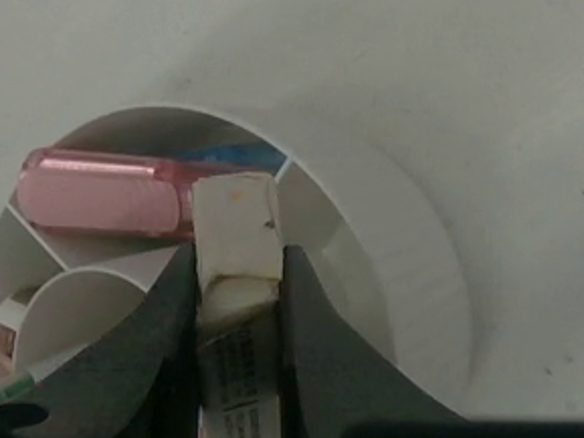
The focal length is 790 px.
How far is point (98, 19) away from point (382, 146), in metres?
Around 0.148 m.

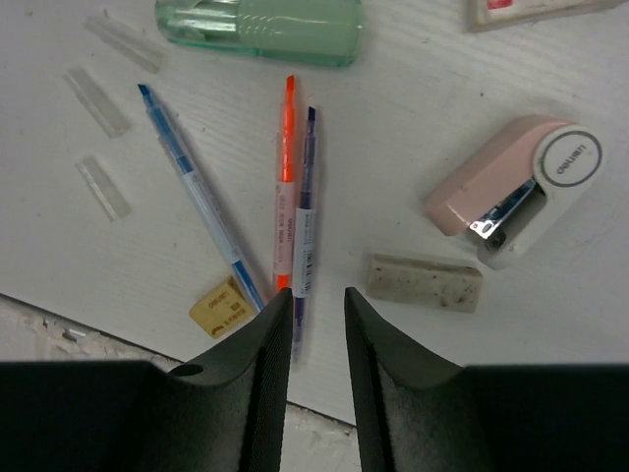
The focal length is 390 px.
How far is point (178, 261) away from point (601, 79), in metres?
Around 0.214 m.

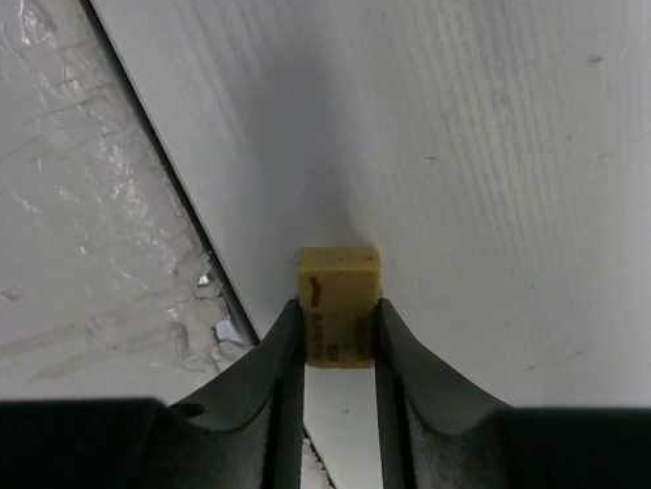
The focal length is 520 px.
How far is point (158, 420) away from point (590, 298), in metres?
Around 0.142 m.

